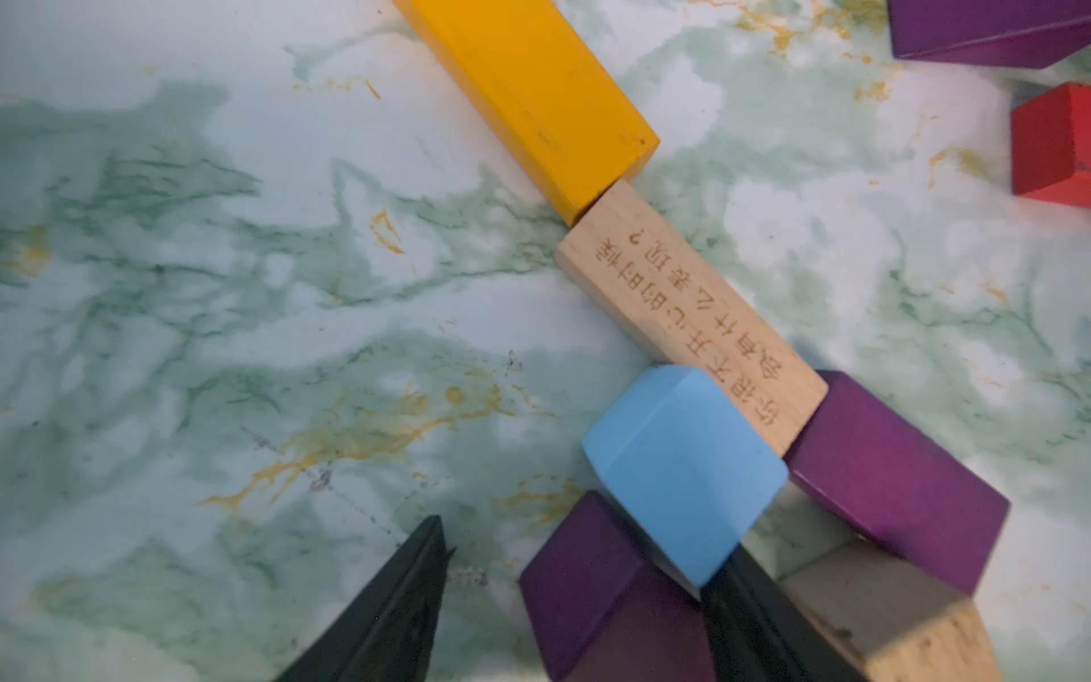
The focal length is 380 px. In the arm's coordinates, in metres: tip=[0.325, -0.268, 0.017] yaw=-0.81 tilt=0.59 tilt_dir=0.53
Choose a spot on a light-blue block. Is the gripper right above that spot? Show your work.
Light-blue block: at (680, 467)
Going straight down, the gripper lands at: (564, 535)
Gap right in the picture ≈ 0.022 m
Gap up in the picture ≈ 0.019 m
Picture right, in the arm's axes = (cos(yaw), sin(yaw)) = (cos(-0.81), sin(-0.81)) = (0.689, -0.724)
Picture up, in the arm's axes = (-sin(yaw), cos(yaw)) = (0.724, 0.689)
Move = gap right × picture right + gap up × picture up = 0.022 × (0.689, -0.724) + 0.019 × (0.724, 0.689) = (0.029, -0.003) m
New position = tip + move = (0.325, -0.268) + (0.029, -0.003) = (0.354, -0.271) m
Length of the move = √(0.029² + (-0.003)²) = 0.029 m
Lined up (within 0.02 m)? 0.029 ≥ 0.02, so no
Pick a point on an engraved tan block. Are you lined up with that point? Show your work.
Engraved tan block: at (691, 319)
Going straight down, the gripper lands at: (564, 535)
Gap right in the picture ≈ 0.032 m
Gap up in the picture ≈ 0.050 m
Picture right, in the arm's axes = (cos(yaw), sin(yaw)) = (cos(-0.81), sin(-0.81)) = (0.689, -0.724)
Picture up, in the arm's axes = (-sin(yaw), cos(yaw)) = (0.724, 0.689)
Move = gap right × picture right + gap up × picture up = 0.032 × (0.689, -0.724) + 0.050 × (0.724, 0.689) = (0.058, 0.011) m
New position = tip + move = (0.325, -0.268) + (0.058, 0.011) = (0.383, -0.257) m
Length of the move = √(0.058² + 0.011²) = 0.059 m
Lined up (within 0.02 m)? 0.059 ≥ 0.02, so no
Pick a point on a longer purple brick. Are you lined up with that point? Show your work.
Longer purple brick: at (896, 478)
Going straight down, the gripper lands at: (564, 535)
Gap right in the picture ≈ 0.087 m
Gap up in the picture ≈ 0.011 m
Picture right, in the arm's axes = (cos(yaw), sin(yaw)) = (cos(-0.81), sin(-0.81)) = (0.689, -0.724)
Picture up, in the arm's axes = (-sin(yaw), cos(yaw)) = (0.724, 0.689)
Move = gap right × picture right + gap up × picture up = 0.087 × (0.689, -0.724) + 0.011 × (0.724, 0.689) = (0.068, -0.055) m
New position = tip + move = (0.325, -0.268) + (0.068, -0.055) = (0.393, -0.323) m
Length of the move = √(0.068² + (-0.055)²) = 0.087 m
Lined up (within 0.02 m)? 0.087 ≥ 0.02, so no
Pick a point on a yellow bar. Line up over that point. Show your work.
Yellow bar: at (532, 89)
Going straight down, the gripper lands at: (564, 535)
Gap right in the picture ≈ -0.009 m
Gap up in the picture ≈ 0.104 m
Picture right, in the arm's axes = (cos(yaw), sin(yaw)) = (cos(-0.81), sin(-0.81)) = (0.689, -0.724)
Picture up, in the arm's axes = (-sin(yaw), cos(yaw)) = (0.724, 0.689)
Move = gap right × picture right + gap up × picture up = -0.009 × (0.689, -0.724) + 0.104 × (0.724, 0.689) = (0.069, 0.078) m
New position = tip + move = (0.325, -0.268) + (0.069, 0.078) = (0.394, -0.190) m
Length of the move = √(0.069² + 0.078²) = 0.104 m
Already lined up (within 0.02 m)? 0.104 ≥ 0.02, so no
